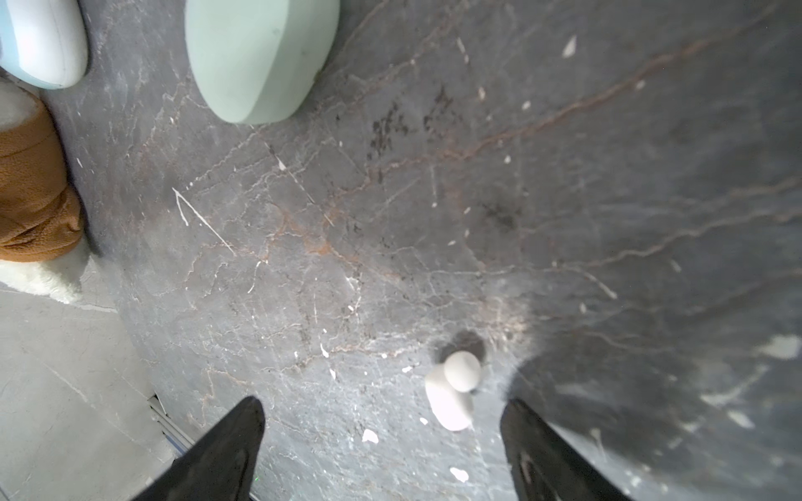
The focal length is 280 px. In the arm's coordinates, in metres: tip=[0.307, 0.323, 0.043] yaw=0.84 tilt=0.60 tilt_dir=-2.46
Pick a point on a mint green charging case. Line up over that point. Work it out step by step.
Mint green charging case: pixel (257, 44)
Spot straight below the gripper: (421, 356)
Error right in the picture ≈ -0.043 m
Error up in the picture ≈ 0.104 m
Picture right, in the arm's axes = (cos(yaw), sin(yaw)) = (cos(0.84), sin(0.84)) = (0.667, 0.745)
Picture up, in the arm's axes = (-sin(yaw), cos(yaw)) = (-0.745, 0.667)
Move = error right × picture right + error up × picture up = -0.043 × (0.667, 0.745) + 0.104 × (-0.745, 0.667) = (-0.106, 0.037) m
Target = tip + move = (0.307, 0.323) + (-0.106, 0.037) = (0.201, 0.360) m
Distance to move = √((-0.106)² + 0.037²) = 0.112 m
Lined up before the move (within 0.02 m)? 0.112 ≥ 0.02, so no
